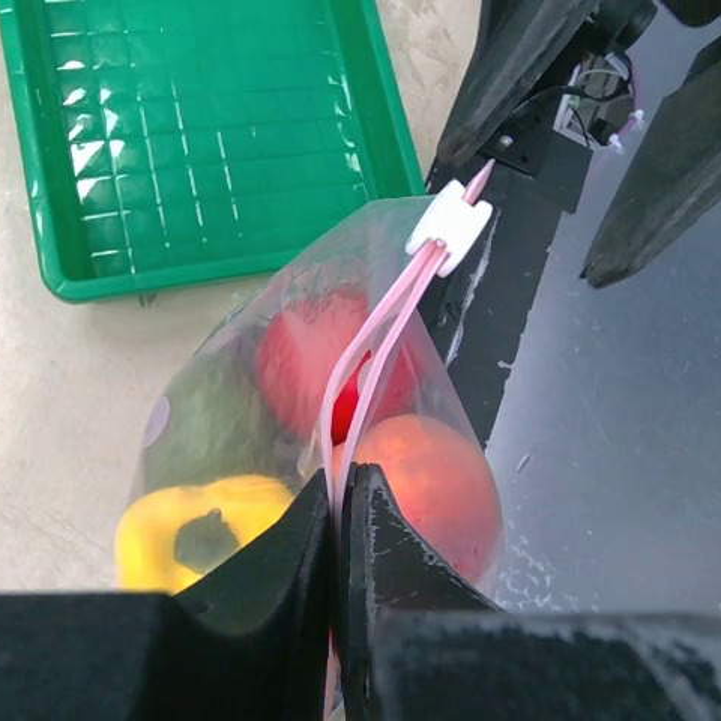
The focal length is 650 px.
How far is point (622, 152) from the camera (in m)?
0.56
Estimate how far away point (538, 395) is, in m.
0.50
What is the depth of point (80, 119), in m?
0.45
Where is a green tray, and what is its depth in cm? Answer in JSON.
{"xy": [214, 134], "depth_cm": 47.3}
